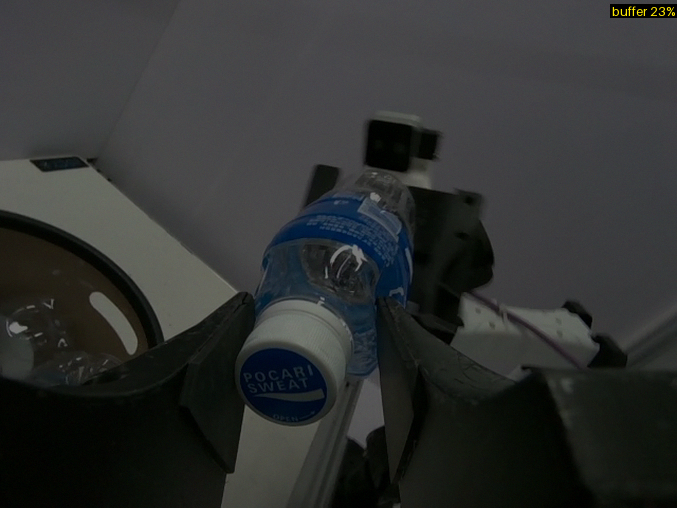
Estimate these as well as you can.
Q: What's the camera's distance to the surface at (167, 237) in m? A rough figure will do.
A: ~0.83 m
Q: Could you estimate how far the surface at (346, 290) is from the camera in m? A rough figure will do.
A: ~0.14 m
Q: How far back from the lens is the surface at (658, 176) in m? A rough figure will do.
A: ~0.64 m
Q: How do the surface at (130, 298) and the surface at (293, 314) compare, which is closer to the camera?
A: The surface at (293, 314)
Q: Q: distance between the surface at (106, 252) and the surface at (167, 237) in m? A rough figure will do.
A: ~0.15 m
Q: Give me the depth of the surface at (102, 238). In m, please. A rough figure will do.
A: ~0.71 m
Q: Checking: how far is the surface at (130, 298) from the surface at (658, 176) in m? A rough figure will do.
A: ~0.75 m
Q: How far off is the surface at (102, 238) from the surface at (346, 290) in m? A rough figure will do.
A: ~0.69 m
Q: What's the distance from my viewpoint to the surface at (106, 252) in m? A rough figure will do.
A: ~0.69 m
